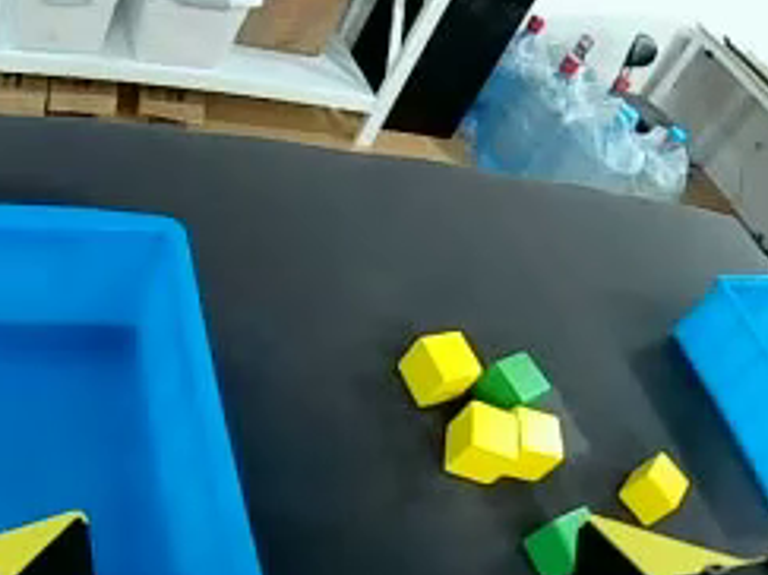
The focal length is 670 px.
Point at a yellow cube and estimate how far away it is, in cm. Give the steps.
Pixel: (437, 364)
Opposite edges: (405, 383), (473, 349)
Size in pixels = sqrt((473 - 405)**2 + (383 - 349)**2) = 76 px
Real size ~ 4.4 cm
Distance = focal length * real size / size in pixels = 670 * 4.4 / 76 = 38.8 cm
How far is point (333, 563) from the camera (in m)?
0.289
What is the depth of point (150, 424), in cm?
29.1
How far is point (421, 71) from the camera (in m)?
1.859
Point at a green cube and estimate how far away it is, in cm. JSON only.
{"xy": [513, 380], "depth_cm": 37.7}
